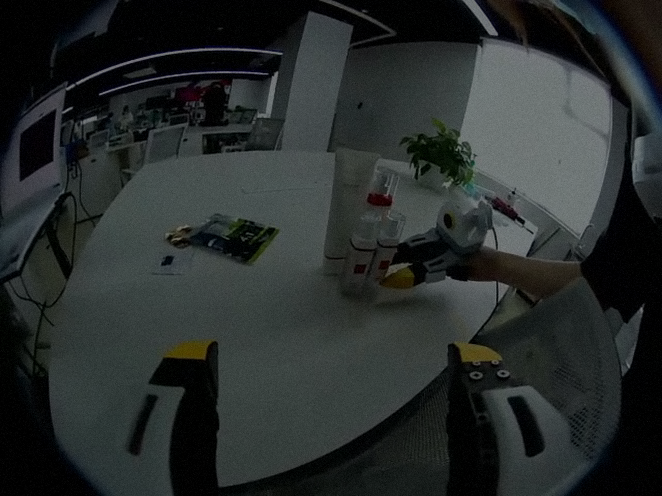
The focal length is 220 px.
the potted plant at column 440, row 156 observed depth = 0.87m
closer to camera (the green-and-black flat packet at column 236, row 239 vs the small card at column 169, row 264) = The small card
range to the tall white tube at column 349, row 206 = 0.27m
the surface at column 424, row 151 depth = 0.92m
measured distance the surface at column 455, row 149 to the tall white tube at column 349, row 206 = 0.90m
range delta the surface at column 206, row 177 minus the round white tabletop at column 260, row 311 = 0.36m
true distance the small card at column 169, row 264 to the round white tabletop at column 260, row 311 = 0.18m
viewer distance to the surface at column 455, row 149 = 0.85m
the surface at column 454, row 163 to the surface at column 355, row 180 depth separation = 0.59m
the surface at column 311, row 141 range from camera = 2.81m
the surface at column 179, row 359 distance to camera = 0.07m
